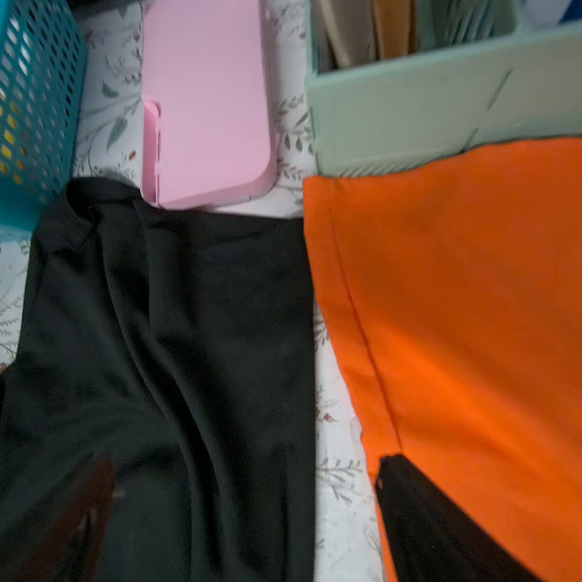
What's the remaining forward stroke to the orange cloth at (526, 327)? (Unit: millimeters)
Approximately 84 mm.
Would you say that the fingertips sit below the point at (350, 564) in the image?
No.
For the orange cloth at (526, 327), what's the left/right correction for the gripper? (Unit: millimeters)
146 mm right.
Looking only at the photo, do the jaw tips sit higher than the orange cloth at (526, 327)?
No.
